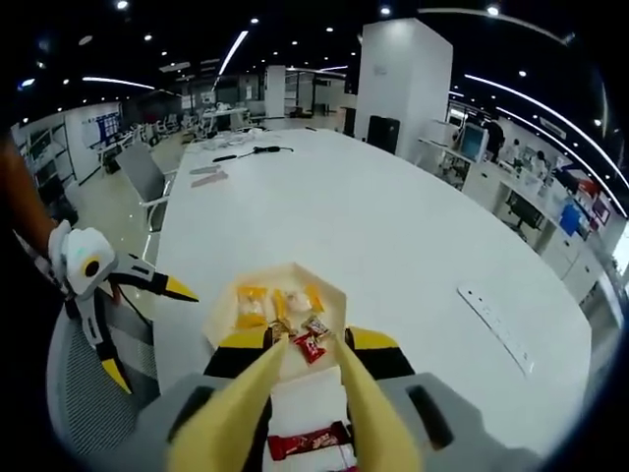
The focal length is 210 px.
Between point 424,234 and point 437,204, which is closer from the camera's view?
point 424,234

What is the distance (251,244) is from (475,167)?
7.528 ft

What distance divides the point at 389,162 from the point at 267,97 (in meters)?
5.968

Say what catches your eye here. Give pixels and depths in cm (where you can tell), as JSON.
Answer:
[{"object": "flat power strip", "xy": [496, 324]}, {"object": "tray", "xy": [334, 294], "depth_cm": 32.1}]

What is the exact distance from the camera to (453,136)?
188.7cm

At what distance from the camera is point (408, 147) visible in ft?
7.893

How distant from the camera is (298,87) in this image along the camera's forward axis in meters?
5.226

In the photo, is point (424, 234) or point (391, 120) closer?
point (424, 234)

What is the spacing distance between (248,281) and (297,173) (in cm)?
54.8

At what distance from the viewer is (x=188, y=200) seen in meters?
0.594

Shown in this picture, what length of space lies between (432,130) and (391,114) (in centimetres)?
62.5

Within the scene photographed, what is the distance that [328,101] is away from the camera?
5402 mm

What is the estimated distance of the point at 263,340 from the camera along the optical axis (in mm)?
88

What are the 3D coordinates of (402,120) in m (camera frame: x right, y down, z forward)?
(1.196, -1.546, 2.206)

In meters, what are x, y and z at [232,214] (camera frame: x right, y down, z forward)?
(-0.214, -0.064, 0.533)

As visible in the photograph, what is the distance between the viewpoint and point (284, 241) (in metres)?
0.459

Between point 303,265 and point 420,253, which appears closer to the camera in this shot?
point 303,265

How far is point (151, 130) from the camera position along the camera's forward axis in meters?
4.259
